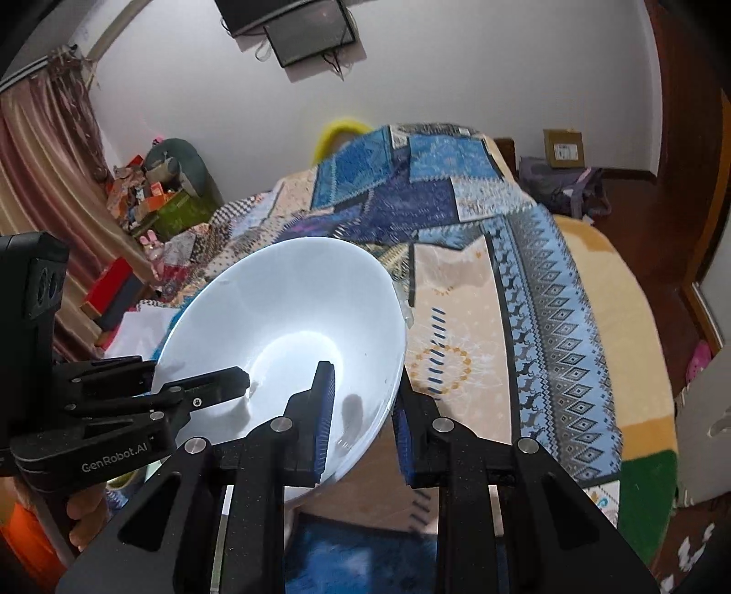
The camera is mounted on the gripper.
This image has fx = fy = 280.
(1) What's the camera's distance to the surface at [238, 318] (centimetres)? Roughly is fine.
Solution: about 17 centimetres
(2) Estimate how far from the lens the surface at [410, 201] is. Use centimetres. Roughly is fine.
Solution: about 47 centimetres
(3) ok so the surface at [340, 400] and the surface at [343, 159], which one is further away from the camera in this shot
Solution: the surface at [343, 159]
(4) Checking: how far is the surface at [561, 271] from my camera right now (centimetres)? Roughly is fine.
Solution: about 22 centimetres
(5) Please determine whether the surface at [217, 410] is closer to the camera than the surface at [539, 309].
Solution: yes
(6) Taking depth into account, what's the distance between the surface at [539, 309] and the surface at [561, 271] (centimetres)? Roughly is fine.
Solution: about 5 centimetres
